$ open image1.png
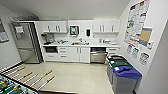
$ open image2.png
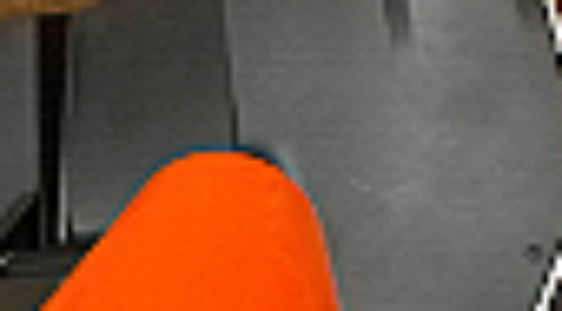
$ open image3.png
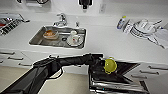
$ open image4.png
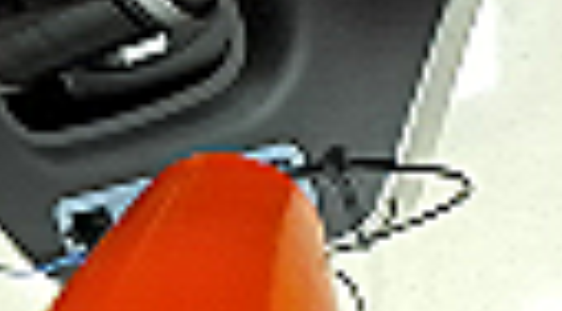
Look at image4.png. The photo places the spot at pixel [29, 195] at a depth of 48.7 cm.
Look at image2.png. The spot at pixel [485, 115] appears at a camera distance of 40.0 cm.
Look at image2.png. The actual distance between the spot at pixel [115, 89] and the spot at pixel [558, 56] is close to 36.4 cm.
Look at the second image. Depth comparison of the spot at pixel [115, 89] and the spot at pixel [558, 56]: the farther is the spot at pixel [115, 89].
